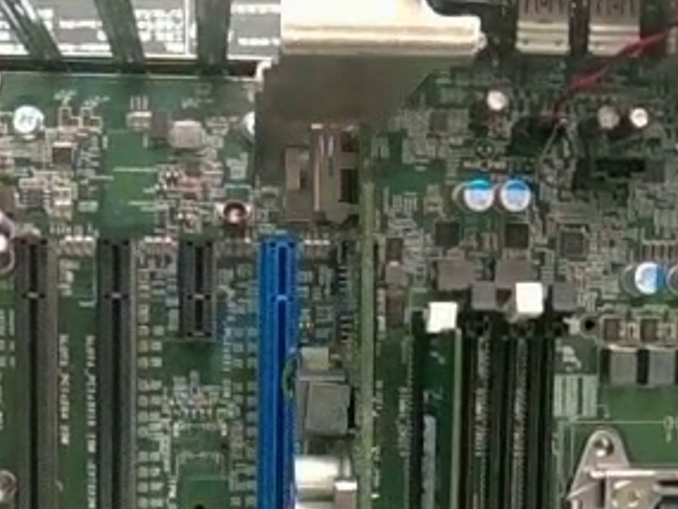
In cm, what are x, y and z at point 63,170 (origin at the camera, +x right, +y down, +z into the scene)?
(-7.0, -2.1, 23.6)

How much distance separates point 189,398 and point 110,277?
3.7 cm

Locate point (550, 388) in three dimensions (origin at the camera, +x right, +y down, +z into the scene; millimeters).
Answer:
(54, 35, 245)

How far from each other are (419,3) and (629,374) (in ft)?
0.520

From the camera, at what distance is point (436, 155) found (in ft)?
0.821

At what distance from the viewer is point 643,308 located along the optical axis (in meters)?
0.255

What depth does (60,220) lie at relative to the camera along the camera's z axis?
0.236 meters

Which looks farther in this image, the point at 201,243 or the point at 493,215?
the point at 493,215

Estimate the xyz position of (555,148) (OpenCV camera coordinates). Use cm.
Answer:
(5.6, -2.7, 25.3)

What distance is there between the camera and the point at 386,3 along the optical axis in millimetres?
118

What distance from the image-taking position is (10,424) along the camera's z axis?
230mm

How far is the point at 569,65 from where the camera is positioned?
0.252 metres

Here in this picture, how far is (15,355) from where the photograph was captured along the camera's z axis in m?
0.230

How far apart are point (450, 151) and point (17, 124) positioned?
0.111m

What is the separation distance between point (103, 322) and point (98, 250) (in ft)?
0.059

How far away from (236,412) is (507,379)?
71mm

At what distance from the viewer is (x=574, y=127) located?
254 millimetres

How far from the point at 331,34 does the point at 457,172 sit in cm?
13.8

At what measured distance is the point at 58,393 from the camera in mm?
232
